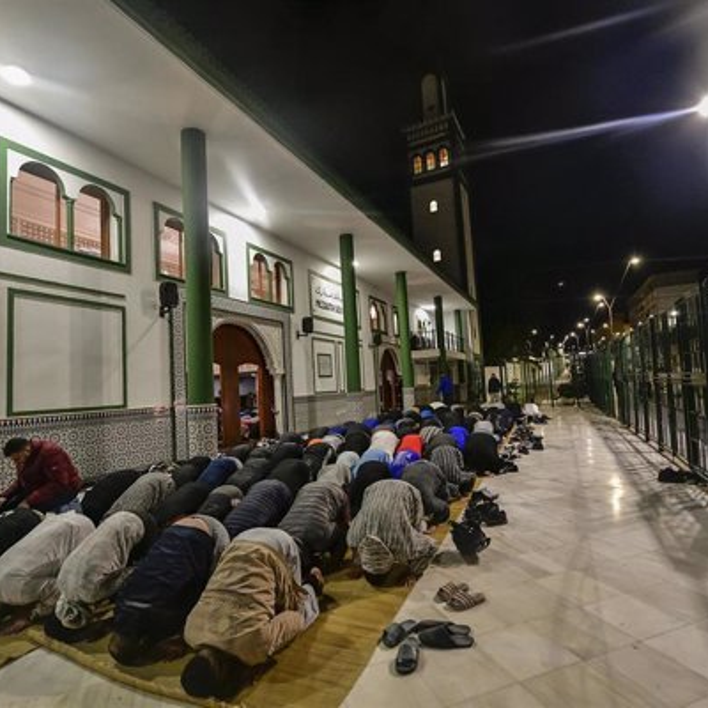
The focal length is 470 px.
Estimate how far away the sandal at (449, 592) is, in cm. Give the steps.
Edge pixels: (435, 598), (467, 584)
True span ≈ 23.7 cm
Span in pixels = √((467 − 435)² + (598 − 584)²) = 35 px
Depth = focal length × true span / span in pixels = 470 × 23.7 / 35 = 318.3 cm
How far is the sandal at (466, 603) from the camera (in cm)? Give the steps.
Edge pixels: (445, 603), (486, 600)
True span ≈ 26.3 cm
Span in pixels = √((486 − 445)² + (603 − 600)²) = 41 px
Depth = focal length × true span / span in pixels = 470 × 26.3 / 41 = 301.5 cm
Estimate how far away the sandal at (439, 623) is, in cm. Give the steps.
Edge pixels: (415, 627), (470, 627)
True span ≈ 31.3 cm
Span in pixels = 470 − 415 = 55 px
Depth = focal length × true span / span in pixels = 470 × 31.3 / 55 = 267.5 cm
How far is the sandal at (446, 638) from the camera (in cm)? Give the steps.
Edge pixels: (418, 639), (472, 635)
True span ≈ 29.0 cm
Span in pixels = √((472 − 418)² + (639 − 635)²) = 54 px
Depth = focal length × true span / span in pixels = 470 × 29.0 / 54 = 252.4 cm
